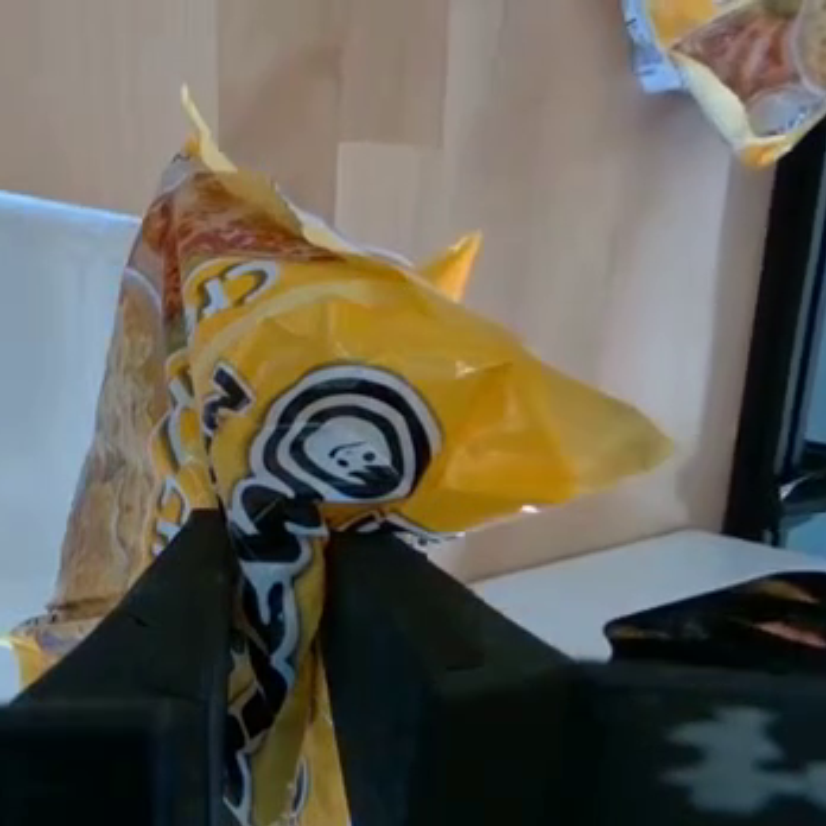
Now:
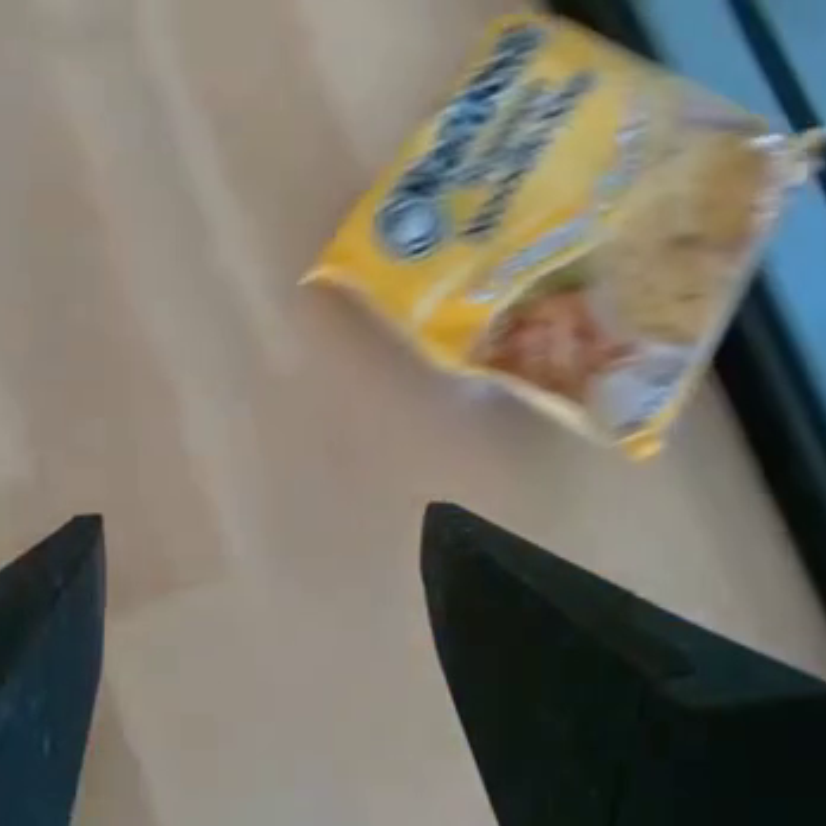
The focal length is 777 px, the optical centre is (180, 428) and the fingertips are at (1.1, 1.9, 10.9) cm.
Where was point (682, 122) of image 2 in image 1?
out of view
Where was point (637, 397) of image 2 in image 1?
[785, 115]
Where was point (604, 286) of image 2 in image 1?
[802, 23]
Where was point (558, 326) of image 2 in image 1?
[760, 41]
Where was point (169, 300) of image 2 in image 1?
out of view
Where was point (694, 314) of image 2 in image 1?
out of view
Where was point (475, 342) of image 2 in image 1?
[688, 35]
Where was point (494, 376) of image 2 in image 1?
[689, 67]
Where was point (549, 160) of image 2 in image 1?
out of view
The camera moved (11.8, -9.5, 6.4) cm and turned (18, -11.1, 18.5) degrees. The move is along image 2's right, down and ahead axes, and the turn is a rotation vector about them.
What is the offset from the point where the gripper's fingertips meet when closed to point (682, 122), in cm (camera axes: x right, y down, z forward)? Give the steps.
Same point in image 1: out of view, so can't triangulate
Depth ≈ 22.9 cm
Right of the camera ≈ 15.0 cm
Down from the camera ≈ -9.1 cm
Offset = (right, down, depth) − fingertips = (15.0, -9.1, 22.9) − (1.1, 1.9, 10.9) = (13.9, -11.0, 12.0) cm
Between the fingers? no
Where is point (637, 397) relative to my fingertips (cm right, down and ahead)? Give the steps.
Same point in image 1: (785, 115)
Lens distortion: small
With the camera's turn undone = (785, 115) rotated by (-18, 11.1, -18.5) degrees = (865, 140)
Shift in y = 140 − 397 = -257 px
Pixels from centre = 140 − 428 = -288 px
Depth = (focal length × move down − pixels from centre × move ahead) / shift = (777 × (-9.5) − (-288) × 6.4) / (-257) = (-7381.5 − (-1843.2)) / (-257) = -5538.3 / (-257) = 21.5 cm
Right of the camera = (x − centre x) × depth / focal length = (637 − 180) × 21.5 / 777 = 12.6 cm
Down from the camera = (y − centre y) × depth / focal length = (397 − 428) × 21.5 / 777 = -0.9 cm
Offset = (right, down, depth) − fingertips = (12.6, -0.9, 21.5) − (1.1, 1.9, 10.9) = (11.5, -2.8, 10.6) cm
Between the fingers? no
